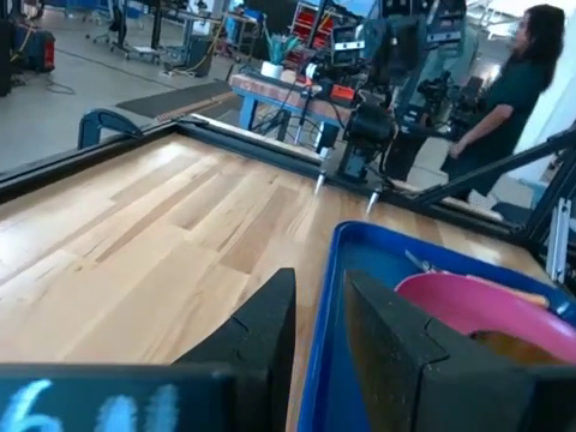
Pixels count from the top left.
The point at (283, 63) is how far from the camera in inches? Roughly is fine. Spell it out. eighty inches
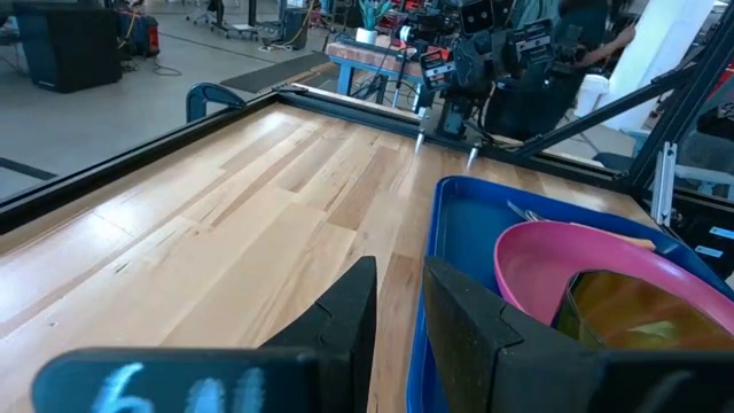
The point at (43, 304) is how far from the camera in inches? Roughly is fine. Spell it out. eleven inches
